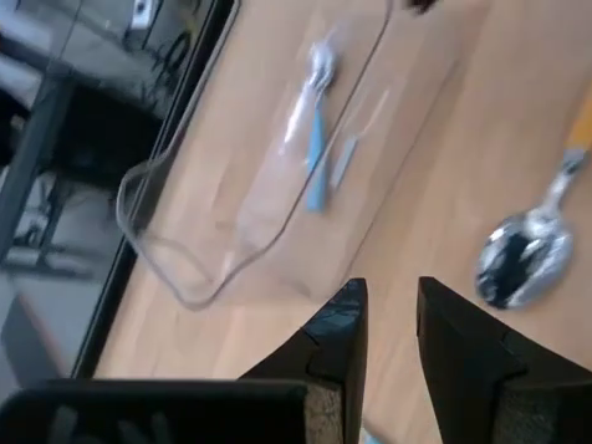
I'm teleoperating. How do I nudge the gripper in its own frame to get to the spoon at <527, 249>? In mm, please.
85 mm to the right, 28 mm down and 101 mm forward.

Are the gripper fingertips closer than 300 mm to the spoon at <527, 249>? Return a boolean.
True

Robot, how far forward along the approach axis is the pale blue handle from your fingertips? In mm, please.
229 mm.

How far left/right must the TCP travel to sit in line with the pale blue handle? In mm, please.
36 mm to the left.

